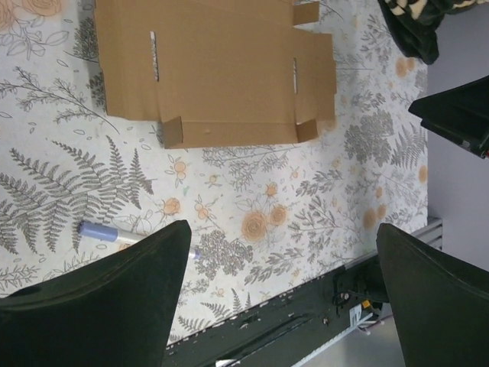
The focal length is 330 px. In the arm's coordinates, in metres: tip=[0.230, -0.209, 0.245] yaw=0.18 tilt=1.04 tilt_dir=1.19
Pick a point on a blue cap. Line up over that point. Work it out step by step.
Blue cap: at (91, 229)
Spot straight below the gripper: (124, 195)
Offset right in the picture ≈ -0.032 m
Offset up in the picture ≈ -0.030 m
Picture right, in the arm's axes = (cos(yaw), sin(yaw)) = (cos(0.18), sin(0.18)) = (0.984, 0.179)
Picture up, in the arm's axes = (-sin(yaw), cos(yaw)) = (-0.179, 0.984)
Move = offset right × picture right + offset up × picture up = -0.032 × (0.984, 0.179) + (-0.030) × (-0.179, 0.984) = (-0.026, -0.035) m
New position = tip + move = (0.230, -0.209) + (-0.026, -0.035) = (0.204, -0.244) m
Length of the move = √((-0.026)² + (-0.035)²) = 0.044 m
Lined up before moving (within 0.02 m)? 0.044 ≥ 0.02, so no
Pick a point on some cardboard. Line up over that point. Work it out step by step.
Cardboard: at (215, 69)
Spot straight below the gripper: (124, 195)
Offset right in the picture ≈ 0.099 m
Offset up in the picture ≈ 0.143 m
Picture right, in the arm's axes = (cos(yaw), sin(yaw)) = (cos(0.18), sin(0.18)) = (0.984, 0.179)
Picture up, in the arm's axes = (-sin(yaw), cos(yaw)) = (-0.179, 0.984)
Move = offset right × picture right + offset up × picture up = 0.099 × (0.984, 0.179) + 0.143 × (-0.179, 0.984) = (0.072, 0.158) m
New position = tip + move = (0.230, -0.209) + (0.072, 0.158) = (0.302, -0.051) m
Length of the move = √(0.072² + 0.158²) = 0.174 m
Lined up before moving (within 0.02 m)? 0.174 ≥ 0.02, so no
